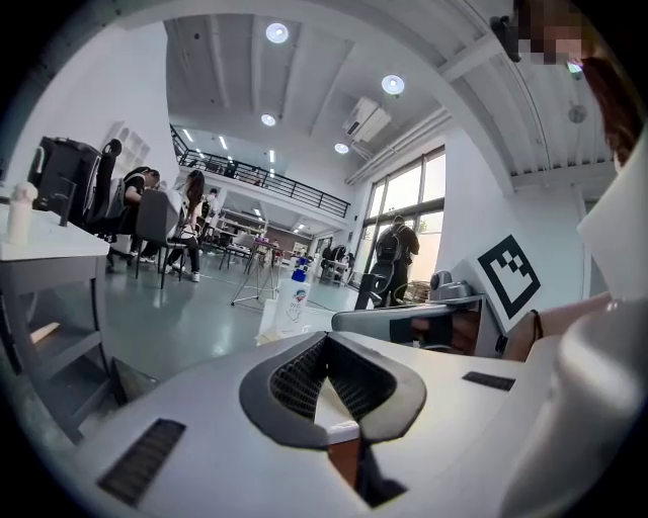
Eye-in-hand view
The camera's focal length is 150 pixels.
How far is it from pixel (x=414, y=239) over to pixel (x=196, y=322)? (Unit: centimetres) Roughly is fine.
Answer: About 248 centimetres.
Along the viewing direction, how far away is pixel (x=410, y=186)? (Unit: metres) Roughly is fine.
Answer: About 3.94 metres.
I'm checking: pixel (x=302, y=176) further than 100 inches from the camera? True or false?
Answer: True.
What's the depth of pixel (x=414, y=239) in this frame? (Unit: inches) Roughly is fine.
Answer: About 76 inches.
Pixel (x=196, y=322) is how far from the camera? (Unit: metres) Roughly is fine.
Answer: About 0.84 metres.
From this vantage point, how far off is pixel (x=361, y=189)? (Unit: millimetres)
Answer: About 6143 millimetres.
